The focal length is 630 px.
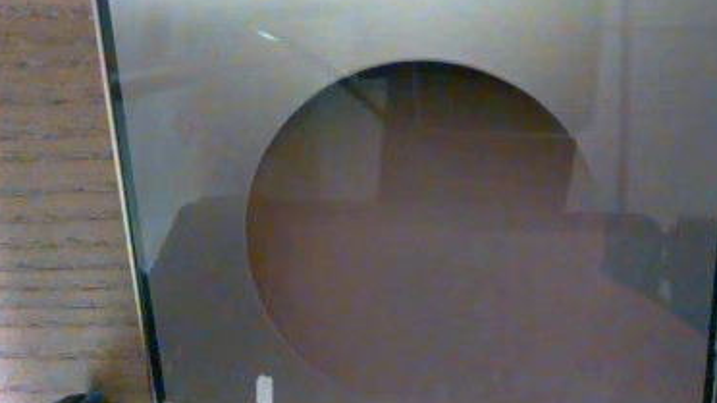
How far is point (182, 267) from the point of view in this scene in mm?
94

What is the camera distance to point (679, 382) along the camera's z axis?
0.09 m

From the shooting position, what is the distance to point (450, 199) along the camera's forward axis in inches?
3.38

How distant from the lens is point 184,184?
91 millimetres

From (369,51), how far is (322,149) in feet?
0.05

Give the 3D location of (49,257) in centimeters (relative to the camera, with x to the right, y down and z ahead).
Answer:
(-4.5, 0.8, 9.8)

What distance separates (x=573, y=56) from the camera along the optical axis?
0.08 meters

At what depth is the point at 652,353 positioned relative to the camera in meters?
0.09

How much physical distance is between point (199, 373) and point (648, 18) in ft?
0.27

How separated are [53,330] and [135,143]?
3.4 cm

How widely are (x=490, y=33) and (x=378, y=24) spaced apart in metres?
0.01

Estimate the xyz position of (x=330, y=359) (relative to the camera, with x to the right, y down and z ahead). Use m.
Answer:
(-0.004, 0.023, 0.093)

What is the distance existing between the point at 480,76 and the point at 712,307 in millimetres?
48

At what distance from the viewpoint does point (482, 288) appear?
8.8 cm

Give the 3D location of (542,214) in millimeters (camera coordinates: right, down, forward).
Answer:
(26, 2, 85)

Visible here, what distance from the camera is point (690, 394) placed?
0.09 m

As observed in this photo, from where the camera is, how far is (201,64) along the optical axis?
0.09 m

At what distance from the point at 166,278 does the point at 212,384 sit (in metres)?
0.02
